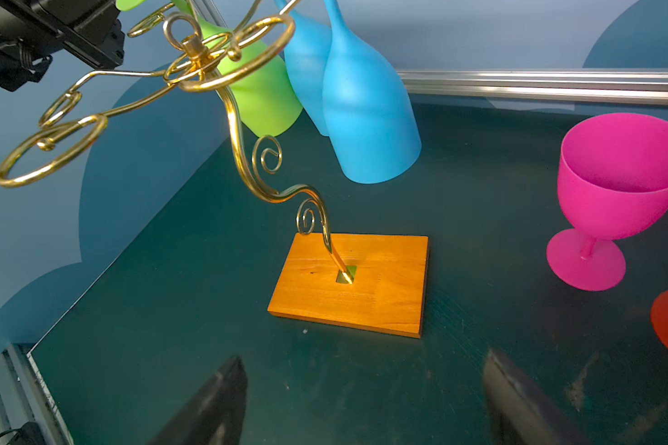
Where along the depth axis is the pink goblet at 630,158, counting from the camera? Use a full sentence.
From the lens, the pink goblet at 630,158 is about 27.6 cm away.
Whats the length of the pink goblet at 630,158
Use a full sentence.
The maximum extent of the pink goblet at 630,158 is roughly 18.0 cm.
